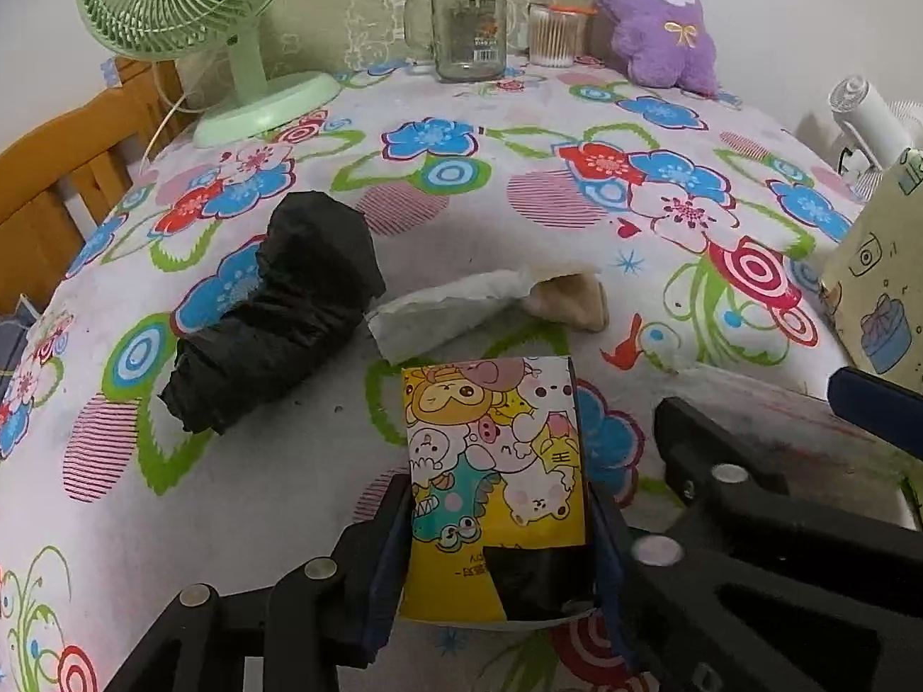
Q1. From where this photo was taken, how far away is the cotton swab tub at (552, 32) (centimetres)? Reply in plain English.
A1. In camera coordinates, the cotton swab tub at (552, 32) has a depth of 37.9 centimetres.

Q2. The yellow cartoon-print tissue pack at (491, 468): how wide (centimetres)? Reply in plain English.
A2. The span of the yellow cartoon-print tissue pack at (491, 468) from edge to edge is 4.2 centimetres.

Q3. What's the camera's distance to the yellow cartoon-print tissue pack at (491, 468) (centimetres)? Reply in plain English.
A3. Relative to the camera, the yellow cartoon-print tissue pack at (491, 468) sits at a depth of 10.4 centimetres.

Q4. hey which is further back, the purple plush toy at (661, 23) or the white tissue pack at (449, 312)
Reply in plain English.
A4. Seen from the camera, of the purple plush toy at (661, 23) and the white tissue pack at (449, 312) the further one is the purple plush toy.

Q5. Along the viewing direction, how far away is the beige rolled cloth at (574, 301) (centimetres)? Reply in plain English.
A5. Along the camera's viewing axis, the beige rolled cloth at (574, 301) is 15.6 centimetres out.

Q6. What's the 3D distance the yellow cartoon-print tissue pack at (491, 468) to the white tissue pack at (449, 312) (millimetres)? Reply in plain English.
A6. Measured in 3D, the distance from the yellow cartoon-print tissue pack at (491, 468) to the white tissue pack at (449, 312) is 61 millimetres.

